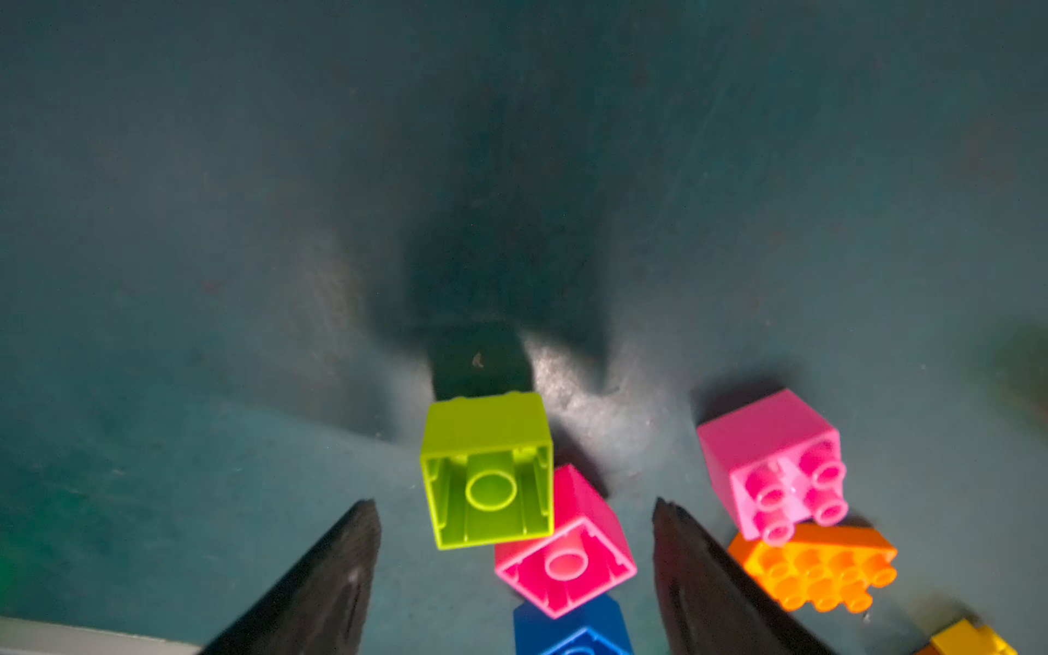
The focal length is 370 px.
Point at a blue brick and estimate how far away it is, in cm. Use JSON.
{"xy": [573, 629], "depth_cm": 12.0}
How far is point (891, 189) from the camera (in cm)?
9.3
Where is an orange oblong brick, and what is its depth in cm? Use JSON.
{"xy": [817, 567], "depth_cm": 13.6}
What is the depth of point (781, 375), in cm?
11.4
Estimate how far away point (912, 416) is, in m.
0.12
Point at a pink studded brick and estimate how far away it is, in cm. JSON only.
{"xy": [776, 453], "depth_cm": 10.2}
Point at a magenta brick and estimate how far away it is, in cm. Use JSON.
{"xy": [567, 555], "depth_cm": 11.2}
